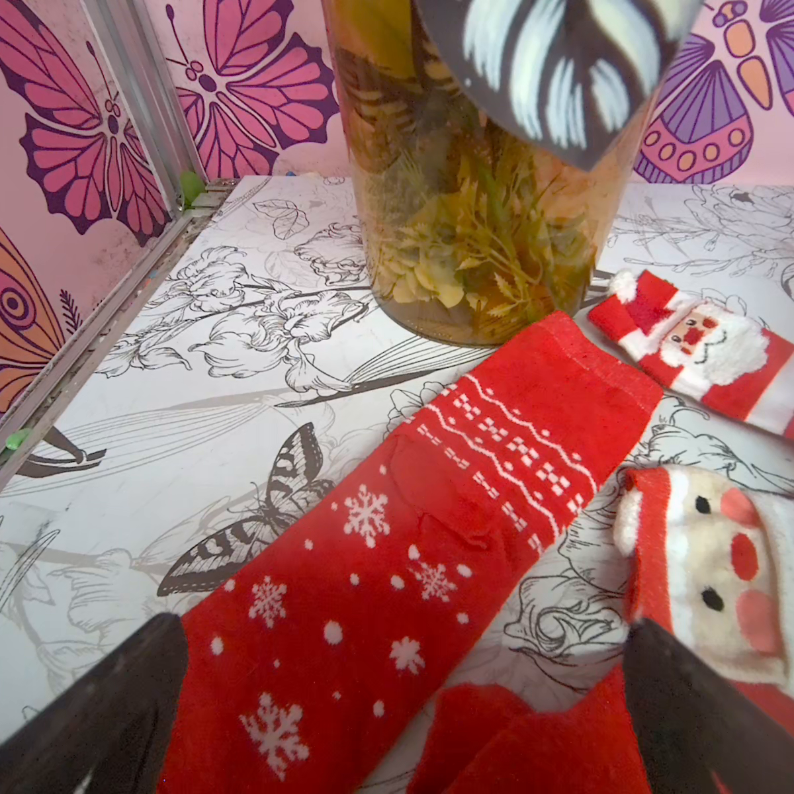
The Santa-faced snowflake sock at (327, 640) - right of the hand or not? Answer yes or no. no
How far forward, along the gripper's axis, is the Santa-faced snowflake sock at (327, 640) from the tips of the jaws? approximately 0.041 m
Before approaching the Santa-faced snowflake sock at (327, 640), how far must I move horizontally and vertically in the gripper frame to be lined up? left: 0.027 m; down: 0.058 m
